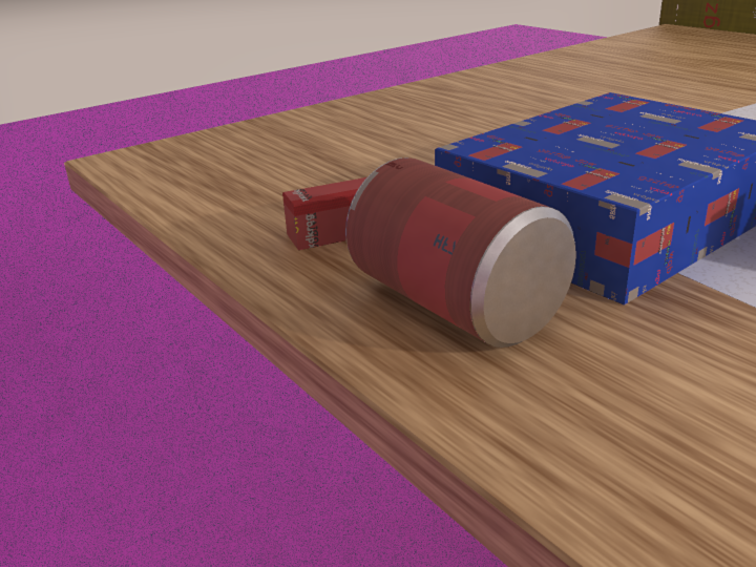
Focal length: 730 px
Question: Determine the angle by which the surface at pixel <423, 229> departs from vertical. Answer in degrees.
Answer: Roughly 37 degrees

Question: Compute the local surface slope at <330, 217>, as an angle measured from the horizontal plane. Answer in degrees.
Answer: Roughly 90 degrees

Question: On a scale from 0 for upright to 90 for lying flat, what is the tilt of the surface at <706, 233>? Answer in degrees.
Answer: Roughly 0 degrees

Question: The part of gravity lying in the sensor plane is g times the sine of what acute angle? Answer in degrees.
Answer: Roughly 62 degrees

